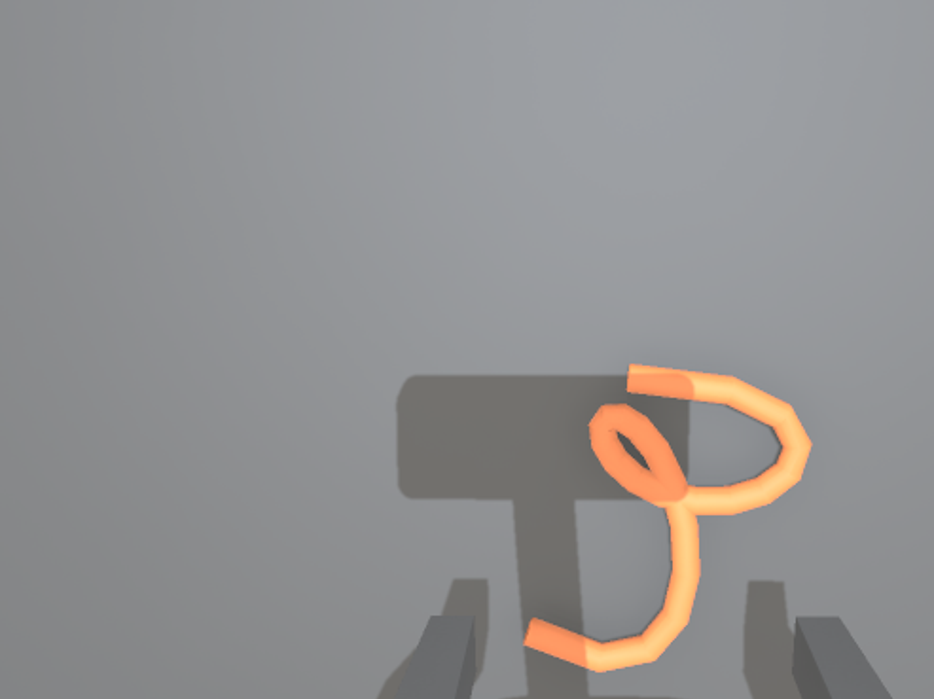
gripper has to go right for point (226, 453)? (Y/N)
N.
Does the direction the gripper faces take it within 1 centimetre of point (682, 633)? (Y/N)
N.
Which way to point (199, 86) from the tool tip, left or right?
My answer: left.
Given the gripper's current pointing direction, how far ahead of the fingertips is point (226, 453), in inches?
Around 1.8 inches to go.
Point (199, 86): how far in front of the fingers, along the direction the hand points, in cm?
5.6 centimetres in the pointing direction.
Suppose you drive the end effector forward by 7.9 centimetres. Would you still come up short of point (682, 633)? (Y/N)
N.
